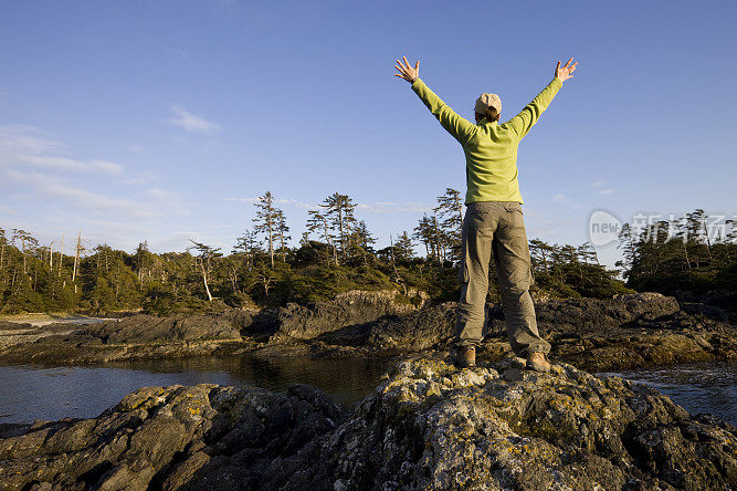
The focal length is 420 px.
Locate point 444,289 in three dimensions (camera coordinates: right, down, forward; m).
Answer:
(8.01, 4.50, 43.86)

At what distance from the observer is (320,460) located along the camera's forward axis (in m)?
4.03

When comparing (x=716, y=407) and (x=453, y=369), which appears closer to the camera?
(x=453, y=369)

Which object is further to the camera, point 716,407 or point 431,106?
point 716,407

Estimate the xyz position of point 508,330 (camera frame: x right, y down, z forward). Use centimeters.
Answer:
(151, 90, 450)

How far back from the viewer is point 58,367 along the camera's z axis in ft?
86.7

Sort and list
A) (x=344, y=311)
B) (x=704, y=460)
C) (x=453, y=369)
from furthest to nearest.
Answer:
(x=344, y=311), (x=453, y=369), (x=704, y=460)

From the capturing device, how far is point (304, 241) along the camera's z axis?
66460 mm

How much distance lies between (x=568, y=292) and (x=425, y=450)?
41613 millimetres

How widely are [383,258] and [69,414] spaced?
42182mm

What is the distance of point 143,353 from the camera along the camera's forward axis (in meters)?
30.2

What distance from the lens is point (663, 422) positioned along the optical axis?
377 centimetres

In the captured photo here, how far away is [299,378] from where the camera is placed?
785 inches

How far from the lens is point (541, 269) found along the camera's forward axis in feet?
144

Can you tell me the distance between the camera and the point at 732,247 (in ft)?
176

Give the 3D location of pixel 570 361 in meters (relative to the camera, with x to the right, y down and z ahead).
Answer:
(9.57, 5.44, 19.70)

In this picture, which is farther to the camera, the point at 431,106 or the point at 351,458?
the point at 431,106

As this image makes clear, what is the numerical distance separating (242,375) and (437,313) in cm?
1397

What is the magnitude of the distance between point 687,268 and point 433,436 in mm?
59406

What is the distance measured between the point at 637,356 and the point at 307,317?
2313cm

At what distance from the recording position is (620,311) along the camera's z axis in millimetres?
27339

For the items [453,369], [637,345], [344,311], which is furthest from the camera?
[344,311]

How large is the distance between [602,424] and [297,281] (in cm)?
4221
